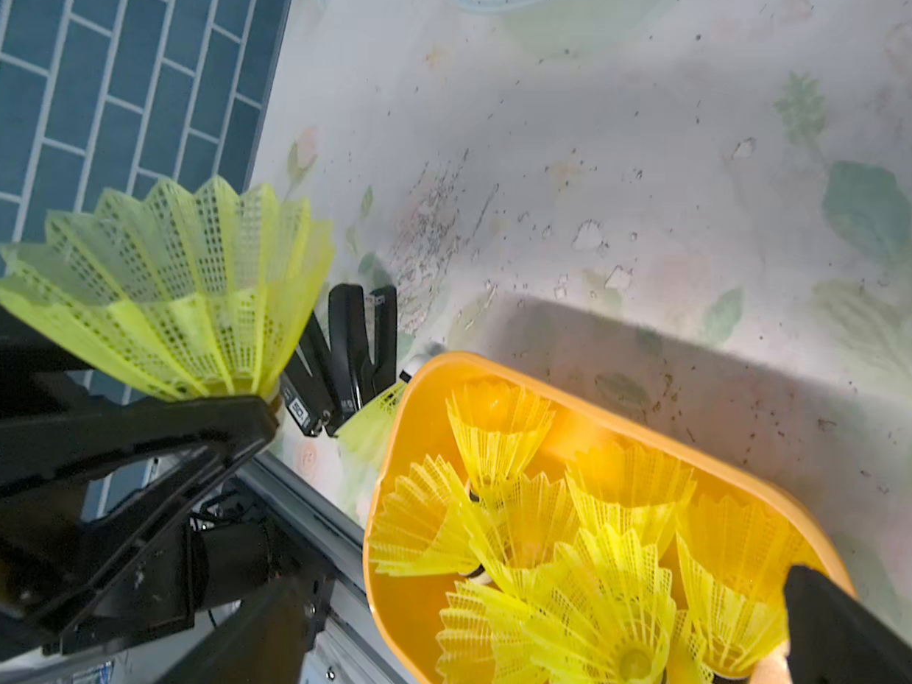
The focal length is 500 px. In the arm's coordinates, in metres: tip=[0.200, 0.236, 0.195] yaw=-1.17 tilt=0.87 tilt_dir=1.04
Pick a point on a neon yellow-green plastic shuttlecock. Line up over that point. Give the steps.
Neon yellow-green plastic shuttlecock: at (486, 665)
Spot straight below the gripper: (732, 496)
Offset right in the picture ~ -0.122 m
Offset up in the picture ~ -0.085 m
Picture right, in the arm's axes = (cos(yaw), sin(yaw)) = (cos(-1.17), sin(-1.17)) = (0.390, -0.921)
Picture up, in the arm's axes = (-sin(yaw), cos(yaw)) = (0.921, 0.390)
Move = offset right * picture right + offset up * picture up = -0.122 * (0.390, -0.921) + (-0.085) * (0.921, 0.390) = (-0.126, 0.079) m
New position = tip + move = (0.200, 0.236) + (-0.126, 0.079) = (0.074, 0.315) m
Length of the move = sqrt((-0.126)**2 + 0.079**2) = 0.149 m
Already lined up (within 0.02 m)? 0.149 >= 0.02, so no
